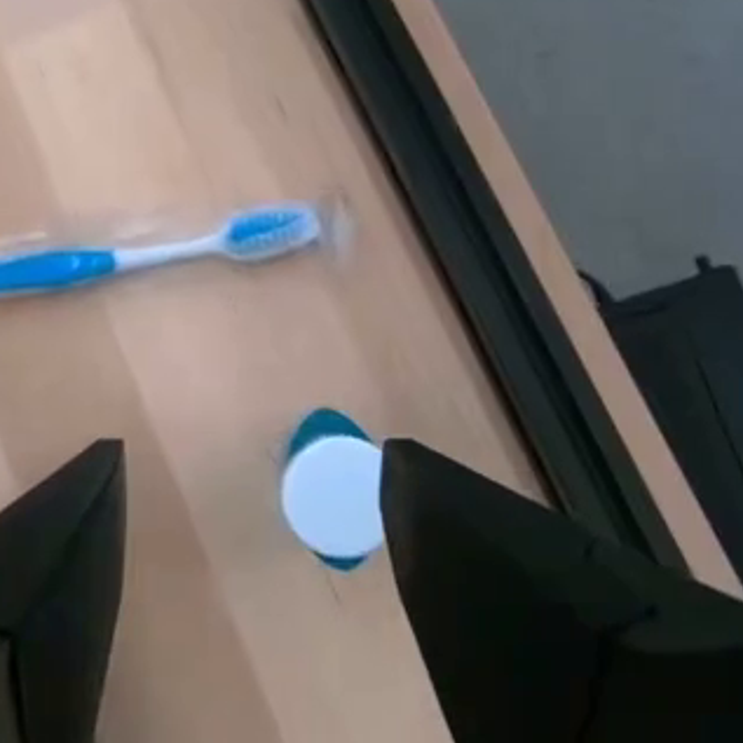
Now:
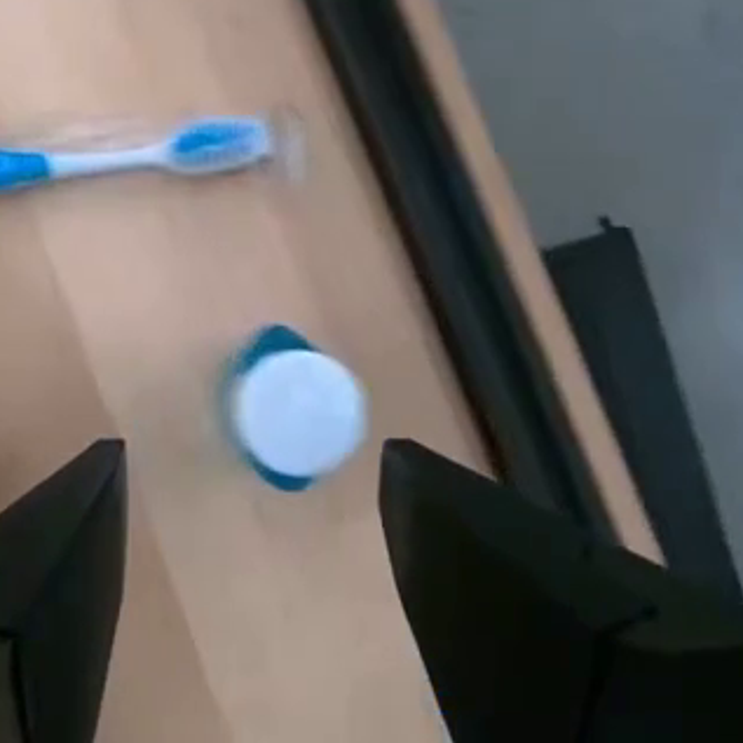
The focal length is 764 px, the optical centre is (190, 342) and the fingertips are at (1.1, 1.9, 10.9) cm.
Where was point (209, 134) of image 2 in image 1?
[260, 222]
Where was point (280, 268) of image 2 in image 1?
[338, 347]
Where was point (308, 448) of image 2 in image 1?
[351, 532]
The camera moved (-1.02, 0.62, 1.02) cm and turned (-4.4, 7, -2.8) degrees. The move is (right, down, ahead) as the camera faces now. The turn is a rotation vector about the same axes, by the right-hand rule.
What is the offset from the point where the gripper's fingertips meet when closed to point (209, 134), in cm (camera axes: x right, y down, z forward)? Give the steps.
Match in image 1: (260, 222)
Lens distortion: small
Without the rotation = (260, 222) rotated by (4.4, -7, 2.8) degrees = (174, 163)
Disparity in x = 174 − 209 = -35 px
Pixels from centre = 174 − 190 = -16 px
Depth = (focal length × move right − pixels from centre × move ahead) / disparity = (764 × (-1.02) − (-16) × 1.02) / (-35) = (-779.28 − (-16.32)) / (-35) = -762.96 / (-35) = 21.8 cm
Right of the camera = (x − centre x) × depth / focal length = (209 − 190) × 21.8 / 764 = 0.5 cm
Down from the camera = (y − centre y) × depth / focal length = (134 − 342) × 21.8 / 764 = -5.9 cm
From the fingertips = (right, down, depth) − fingertips = (0.5, -5.9, 21.8) − (1.1, 1.9, 10.9) = (-0.6, -7.8, 10.9) cm
Between the fingers? no
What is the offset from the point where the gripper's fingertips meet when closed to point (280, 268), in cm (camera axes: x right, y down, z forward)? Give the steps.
Match in image 1: (338, 347)
Lens distortion: small
Without the rotation = (338, 347) rotated by (4.4, -7, 2.8) degrees = (244, 293)
Disparity in x = 244 − 280 = -36 px
Pixels from centre = 244 − 190 = 54 px
Depth = (focal length × move right − pixels from centre × move ahead) / disparity = (764 × (-1.02) − 54 × 1.02) / (-36) = (-779.28 − 55.08) / (-36) = -834.36 / (-36) = 23.2 cm
Right of the camera = (x − centre x) × depth / focal length = (280 − 190) × 23.2 / 764 = 2.7 cm
Down from the camera = (y − centre y) × depth / focal length = (268 − 342) × 23.2 / 764 = -2.2 cm
From the fingertips = (right, down, depth) − fingertips = (2.7, -2.2, 23.2) − (1.1, 1.9, 10.9) = (1.6, -4.1, 12.3) cm
Between the fingers? no
